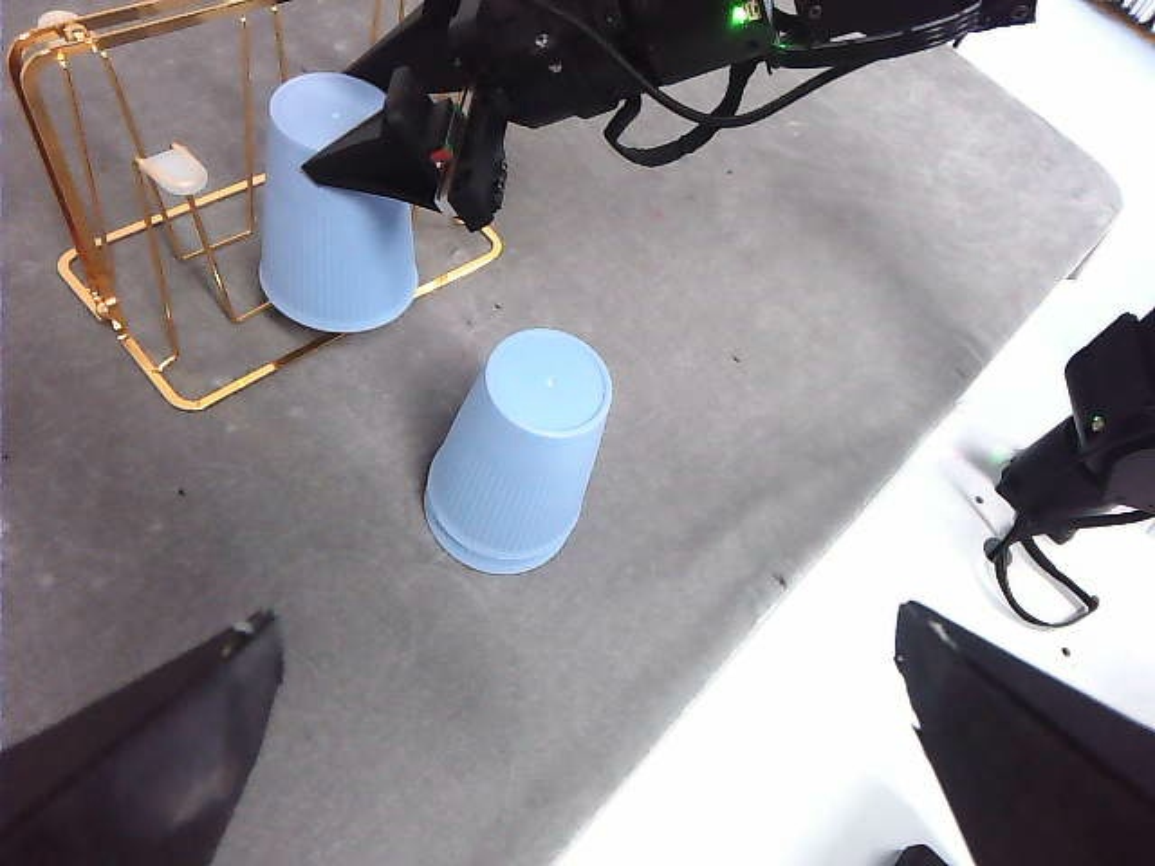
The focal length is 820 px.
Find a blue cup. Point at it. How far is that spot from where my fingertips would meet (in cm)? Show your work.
Where the fingertips would meet: pixel (597, 630), depth ≈ 12.3 cm
Blue cup: pixel (511, 468), depth ≈ 36.8 cm
Ahead = object depth - fingertip depth = 36.8 - 12.3 = 24.5 cm
Right of the fingertips ≈ -3.7 cm
Down from the fingertips ≈ -1.4 cm
Total distance = √(ahead² + right² + down²) = √(24.5² + (-3.7)² + (-1.4)²) = 24.8 cm
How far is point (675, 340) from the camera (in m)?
0.559
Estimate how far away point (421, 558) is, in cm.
43.5
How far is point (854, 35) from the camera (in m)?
0.329
